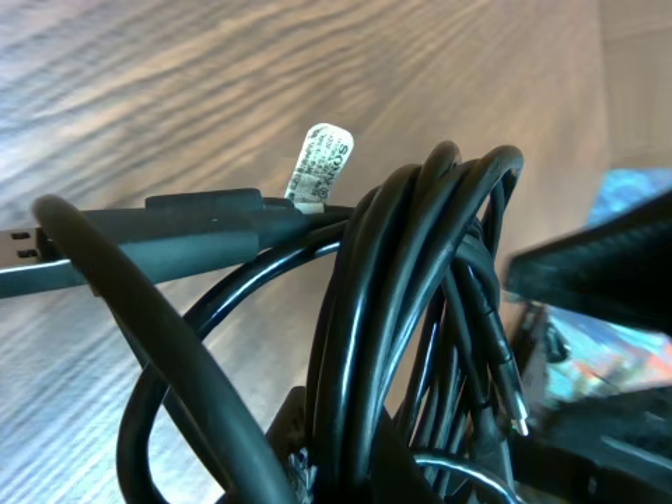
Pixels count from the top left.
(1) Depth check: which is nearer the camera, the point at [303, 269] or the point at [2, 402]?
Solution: The point at [2, 402] is nearer the lens.
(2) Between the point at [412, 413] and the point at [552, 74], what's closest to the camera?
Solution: The point at [412, 413] is the nearer one.
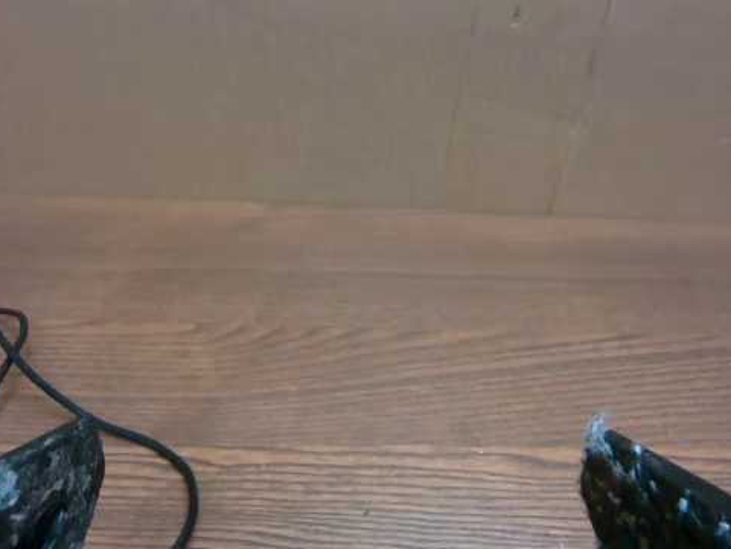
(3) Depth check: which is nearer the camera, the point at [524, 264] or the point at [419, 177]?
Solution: The point at [524, 264] is nearer the lens.
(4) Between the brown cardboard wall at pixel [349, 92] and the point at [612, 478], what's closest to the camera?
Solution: The point at [612, 478] is the nearer one.
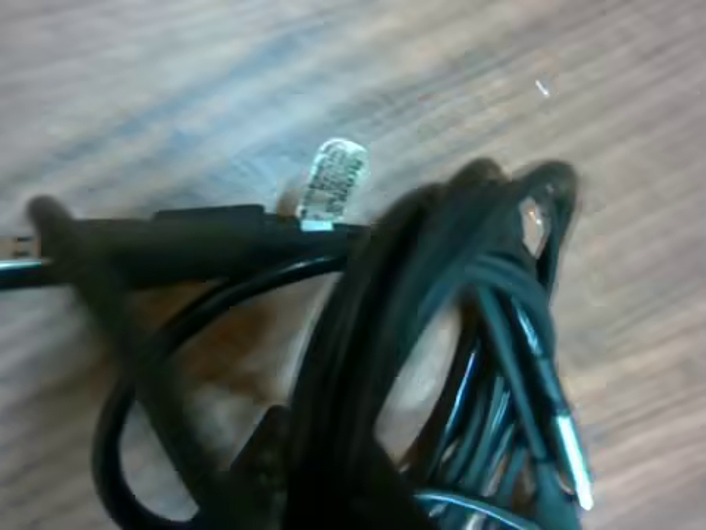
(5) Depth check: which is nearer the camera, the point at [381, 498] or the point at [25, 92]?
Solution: The point at [381, 498] is nearer the lens.
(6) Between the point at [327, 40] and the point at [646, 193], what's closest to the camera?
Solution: The point at [327, 40] is the nearer one.
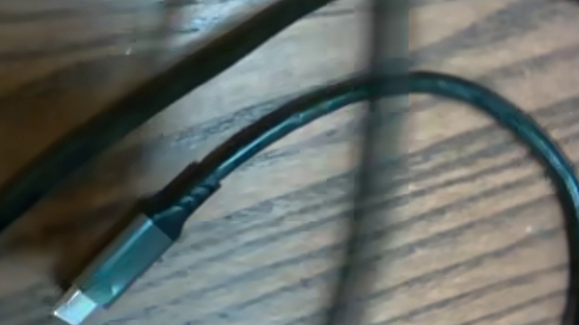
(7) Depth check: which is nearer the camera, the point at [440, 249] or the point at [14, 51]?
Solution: The point at [14, 51] is nearer the lens.
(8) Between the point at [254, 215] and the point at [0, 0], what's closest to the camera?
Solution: The point at [0, 0] is the nearer one.
